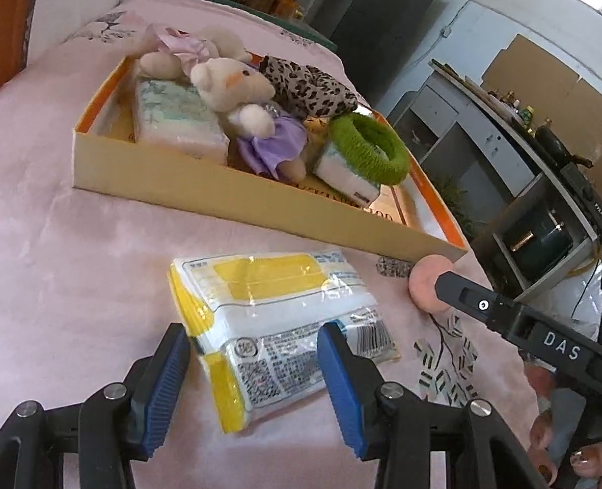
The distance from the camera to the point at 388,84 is 235.1 centimetres.
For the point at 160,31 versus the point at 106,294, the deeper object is the point at 160,31.
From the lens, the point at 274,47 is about 51.8 centimetres away.
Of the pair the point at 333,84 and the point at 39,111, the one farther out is the point at 333,84.
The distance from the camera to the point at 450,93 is 131.7 centimetres.
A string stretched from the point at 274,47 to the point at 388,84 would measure 222.7 centimetres.
